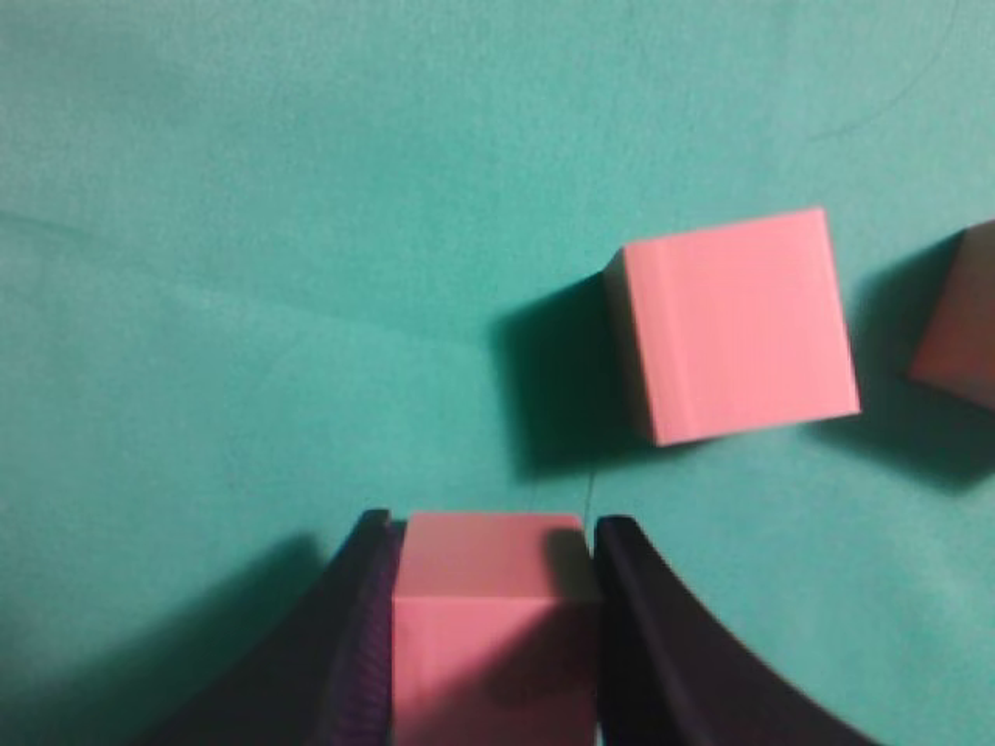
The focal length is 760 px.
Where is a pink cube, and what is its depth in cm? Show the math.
Position in the image: (726, 311)
Edge pixels: (712, 229), (749, 427)
Apparent span = sqrt((749 - 712)^2 + (427 - 229)^2) = 201 px
Actual span ≈ 3.0 cm
Depth = focal length * actual span / apparent span = 760 * 3.0 / 201 = 11.3 cm
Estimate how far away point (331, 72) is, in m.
0.149
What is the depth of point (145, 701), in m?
0.146
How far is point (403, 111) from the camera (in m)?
0.148
